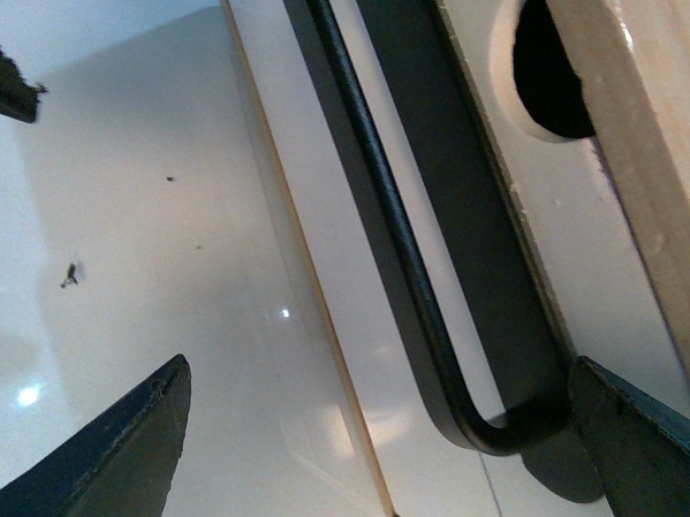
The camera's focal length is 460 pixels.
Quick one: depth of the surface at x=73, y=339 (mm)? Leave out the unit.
229
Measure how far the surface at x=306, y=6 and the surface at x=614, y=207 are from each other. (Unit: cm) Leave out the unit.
8.8
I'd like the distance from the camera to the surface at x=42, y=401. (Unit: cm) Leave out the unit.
21.9
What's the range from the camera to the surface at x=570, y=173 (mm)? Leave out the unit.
103
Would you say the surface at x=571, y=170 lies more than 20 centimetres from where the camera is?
no
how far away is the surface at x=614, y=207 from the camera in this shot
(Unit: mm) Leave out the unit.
96
